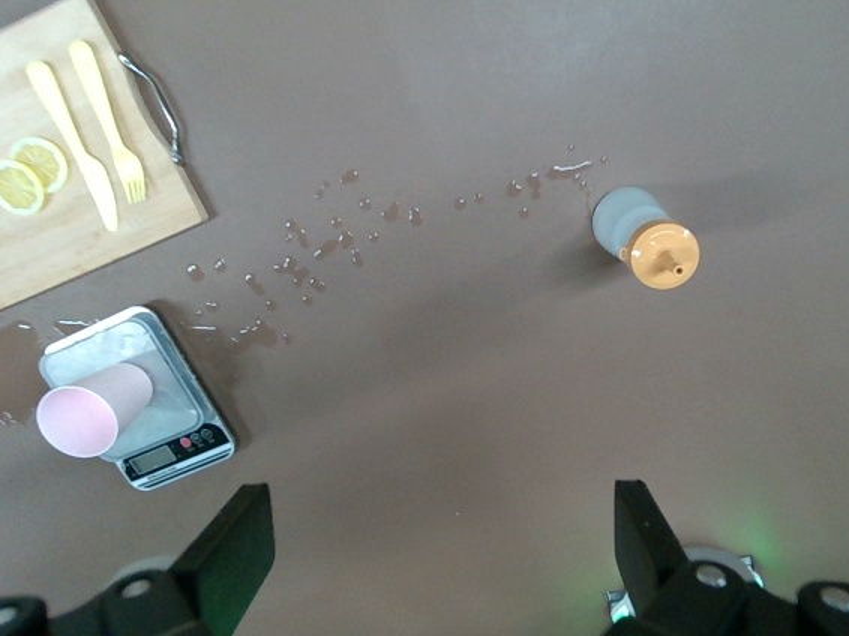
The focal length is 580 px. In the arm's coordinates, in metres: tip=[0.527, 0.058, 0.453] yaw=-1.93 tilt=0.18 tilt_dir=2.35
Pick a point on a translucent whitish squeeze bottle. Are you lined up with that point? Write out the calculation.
Translucent whitish squeeze bottle: pixel (635, 230)
Going straight down, the gripper lands at: (501, 215)
Offset right in the picture ≈ 0.114 m
Offset up in the picture ≈ 0.010 m (measured parallel to the ground, though from here the point appears below the landing spot)
Picture right, in the arm's axes = (cos(yaw), sin(yaw)) = (cos(-1.93), sin(-1.93)) = (-0.352, -0.936)
Picture up, in the arm's axes = (-sin(yaw), cos(yaw)) = (0.936, -0.352)
Move = offset right × picture right + offset up × picture up = 0.114 × (-0.352, -0.936) + 0.010 × (0.936, -0.352) = (-0.031, -0.110) m
Target = tip + move = (0.527, 0.058) + (-0.031, -0.110) = (0.496, -0.052) m
Distance to move = √((-0.031)² + (-0.110)²) = 0.114 m
Lined up (within 0.02 m)? 0.114 ≥ 0.02, so no
